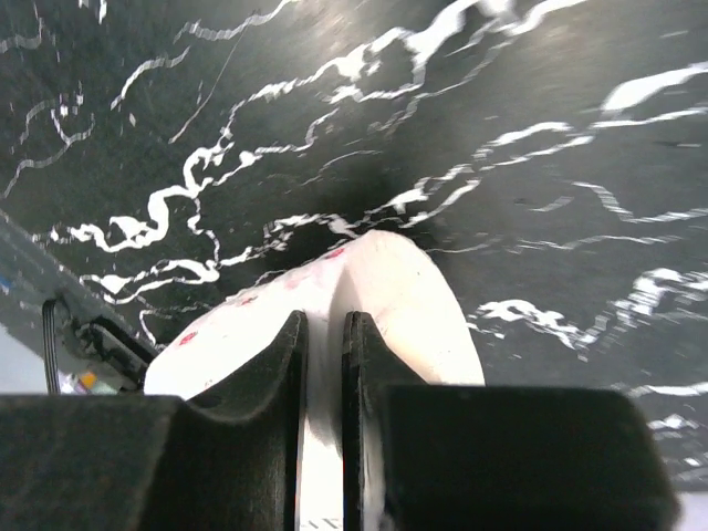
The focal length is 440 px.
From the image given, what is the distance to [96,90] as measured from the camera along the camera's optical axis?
200 mm

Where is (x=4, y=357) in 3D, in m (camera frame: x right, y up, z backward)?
(-0.323, -0.081, -0.397)

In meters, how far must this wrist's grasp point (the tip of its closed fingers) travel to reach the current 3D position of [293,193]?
0.09

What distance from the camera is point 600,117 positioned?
0.553 ft

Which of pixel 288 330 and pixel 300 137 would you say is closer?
pixel 288 330

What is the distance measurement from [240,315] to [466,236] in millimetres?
115

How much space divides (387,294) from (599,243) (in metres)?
0.11

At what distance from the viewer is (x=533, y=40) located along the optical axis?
155 millimetres

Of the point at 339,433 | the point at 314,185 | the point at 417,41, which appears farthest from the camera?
the point at 314,185

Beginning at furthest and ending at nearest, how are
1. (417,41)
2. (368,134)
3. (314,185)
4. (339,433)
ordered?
(314,185) > (368,134) > (417,41) > (339,433)

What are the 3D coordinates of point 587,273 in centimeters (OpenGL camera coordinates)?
(11.8, -0.2, -21.9)

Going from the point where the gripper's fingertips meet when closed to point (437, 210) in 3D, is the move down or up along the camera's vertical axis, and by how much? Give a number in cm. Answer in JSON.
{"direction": "up", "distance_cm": 4.5}

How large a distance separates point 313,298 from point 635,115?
14.1 cm

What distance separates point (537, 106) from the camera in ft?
0.56

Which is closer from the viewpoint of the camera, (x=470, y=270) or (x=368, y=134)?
(x=368, y=134)

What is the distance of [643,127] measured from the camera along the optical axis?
0.551 feet

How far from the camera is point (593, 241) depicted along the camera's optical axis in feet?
0.68

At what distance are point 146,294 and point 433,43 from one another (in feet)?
0.79

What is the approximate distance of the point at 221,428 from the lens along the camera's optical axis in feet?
0.14

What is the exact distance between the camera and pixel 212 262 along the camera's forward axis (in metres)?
0.26

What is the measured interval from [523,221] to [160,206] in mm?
191

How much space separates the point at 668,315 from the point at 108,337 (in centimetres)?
38.1

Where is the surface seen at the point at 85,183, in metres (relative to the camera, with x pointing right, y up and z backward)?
(-0.149, 0.048, -0.239)

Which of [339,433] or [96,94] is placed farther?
[96,94]

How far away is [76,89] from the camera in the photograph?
0.20 meters

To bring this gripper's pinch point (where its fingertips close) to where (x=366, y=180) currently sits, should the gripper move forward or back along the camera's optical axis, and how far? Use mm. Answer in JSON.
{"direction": "forward", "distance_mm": 57}

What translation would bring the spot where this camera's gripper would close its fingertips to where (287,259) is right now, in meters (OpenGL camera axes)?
(-0.031, 0.023, -0.101)
